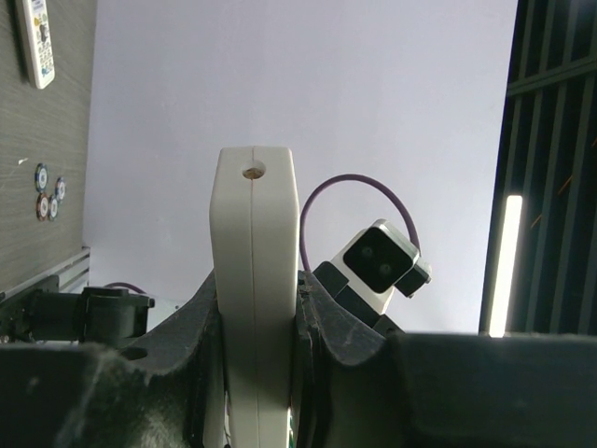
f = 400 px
the surface at 427,48 z-depth (inches) ... 36.6
the surface at 100,29 vs the surface at 595,217 farther ... surface at 595,217
the surface at 111,41 distance from lens (inches) ... 30.1
the surface at 488,164 distance from lens (inches) ... 39.4
estimated depth of the surface at 214,43 (inches) ... 32.1
